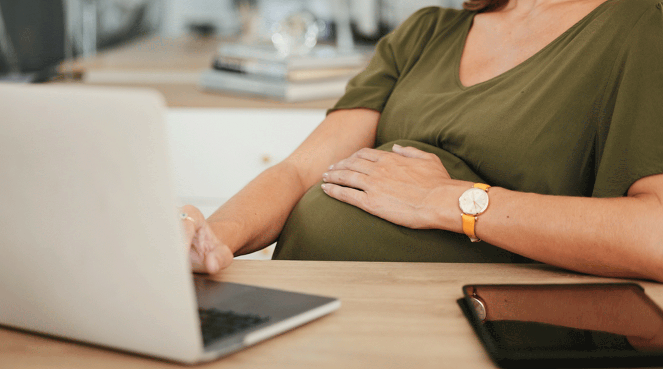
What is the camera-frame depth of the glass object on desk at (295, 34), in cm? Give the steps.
Edge pixels: (271, 30), (318, 30)
Real span parallel to the image plane ≈ 16.7 cm
Span in pixels = 318 − 271 = 47 px
Focal length ≈ 600 px
Depth = focal length × real span ÷ span in pixels = 600 × 16.7 ÷ 47 = 213.2 cm
